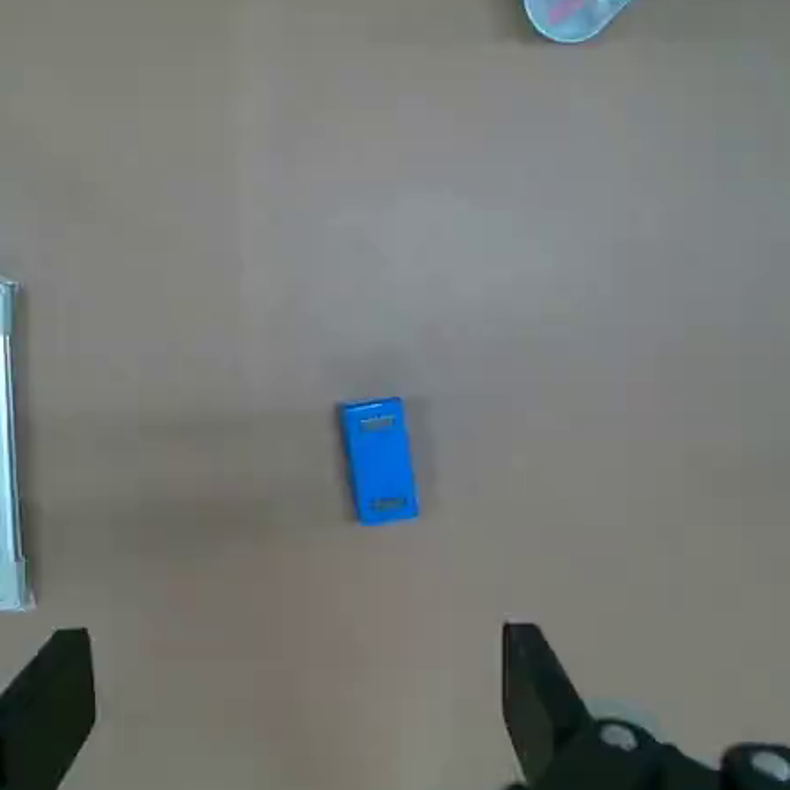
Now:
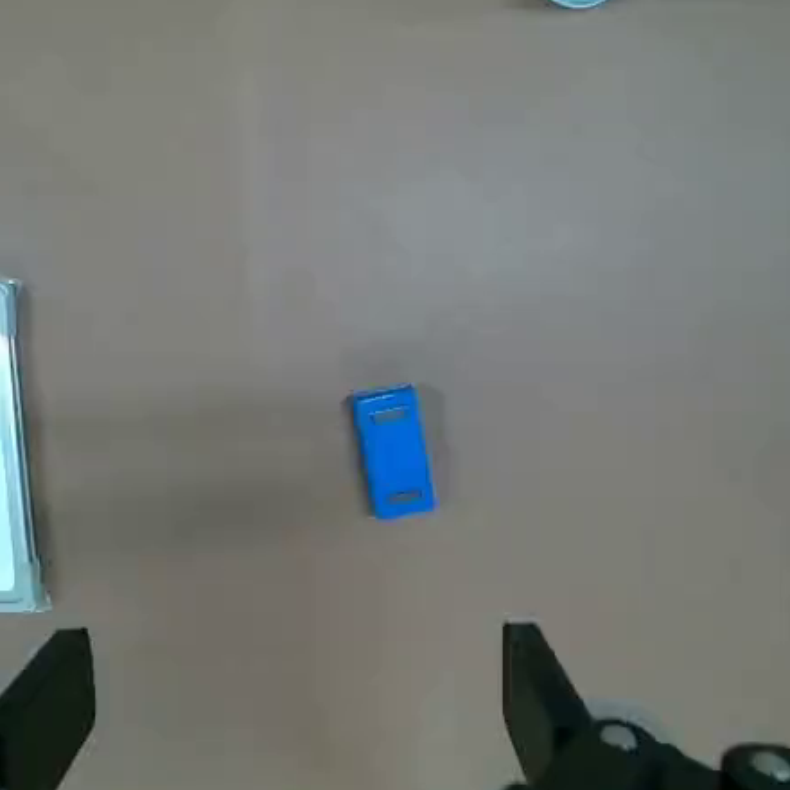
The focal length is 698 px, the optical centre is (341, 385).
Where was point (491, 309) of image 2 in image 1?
[477, 325]
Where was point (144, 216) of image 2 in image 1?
[143, 223]
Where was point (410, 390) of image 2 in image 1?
[397, 401]
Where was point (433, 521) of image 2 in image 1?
[417, 527]
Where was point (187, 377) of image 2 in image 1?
[180, 382]
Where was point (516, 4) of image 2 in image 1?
[509, 36]
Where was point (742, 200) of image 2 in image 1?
[716, 229]
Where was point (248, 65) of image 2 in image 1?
[250, 82]
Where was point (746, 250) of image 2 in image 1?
[719, 277]
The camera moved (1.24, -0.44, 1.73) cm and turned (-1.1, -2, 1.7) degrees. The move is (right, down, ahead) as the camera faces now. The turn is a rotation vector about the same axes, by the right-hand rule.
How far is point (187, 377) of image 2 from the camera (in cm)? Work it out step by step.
Match in image 1: (180, 382)
Lens distortion: small
Corrected for the turn = (180, 382) rotated by (1.1, 2, -1.7) degrees = (205, 373)
Disparity in x = 205 - 187 = 18 px
Pixels from centre = 205 - 341 = -136 px
Depth = (focal length * move right - pixels from centre * move ahead) / disparity = (698 * 1.24 - (-136) * 1.73) / 18 = (865.52 - (-235.28)) / 18 = 1100.8 / 18 = 61.2 cm
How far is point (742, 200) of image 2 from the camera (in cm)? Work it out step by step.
Match in image 1: (716, 229)
Lens distortion: small
Corrected for the turn = (716, 229) rotated by (1.1, 2, -1.7) degrees = (745, 200)
Disparity in x = 745 - 742 = 3 px, too small to triangulate
Depth ~ 59.4 cm
